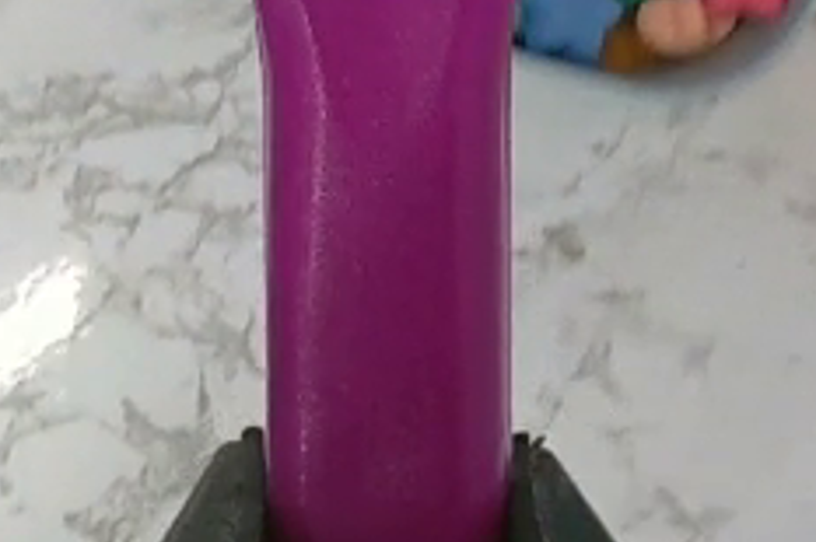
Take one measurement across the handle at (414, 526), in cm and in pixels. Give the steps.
Real span: about 2.0 cm
Endpoints: (274, 526), (499, 526)
Span in pixels = 499 - 274 = 225 px
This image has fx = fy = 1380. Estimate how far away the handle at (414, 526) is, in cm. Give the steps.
Depth = focal length * real span / span in pixels = 1380 * 2.0 / 225 = 12.3 cm
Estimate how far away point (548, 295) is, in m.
0.361
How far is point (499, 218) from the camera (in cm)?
12.4
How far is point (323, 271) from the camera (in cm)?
12.1
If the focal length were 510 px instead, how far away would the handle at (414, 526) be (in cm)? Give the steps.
Depth = focal length * real span / span in pixels = 510 * 2.0 / 225 = 4.5 cm
